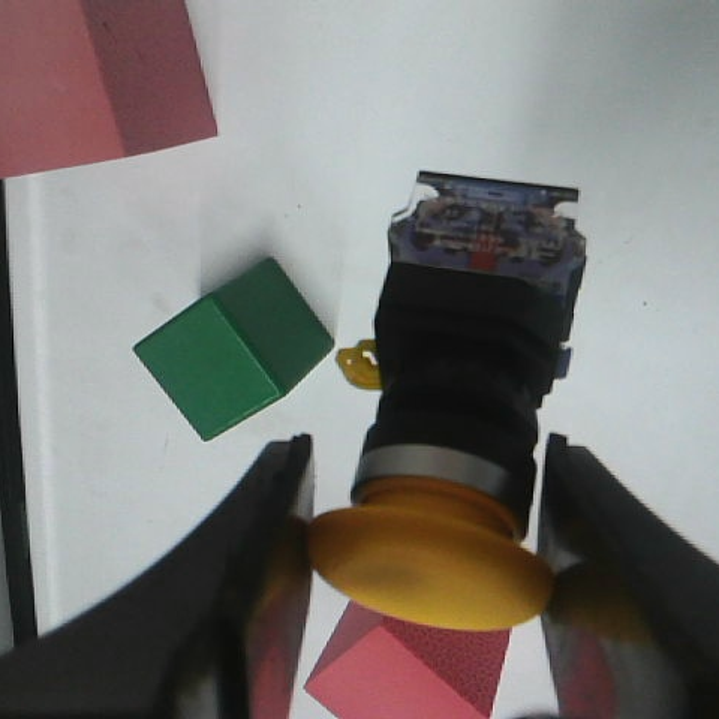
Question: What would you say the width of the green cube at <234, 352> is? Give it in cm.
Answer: Around 4cm

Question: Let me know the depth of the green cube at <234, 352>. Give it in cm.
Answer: Around 27cm

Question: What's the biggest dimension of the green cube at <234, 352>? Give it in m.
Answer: Around 0.06m

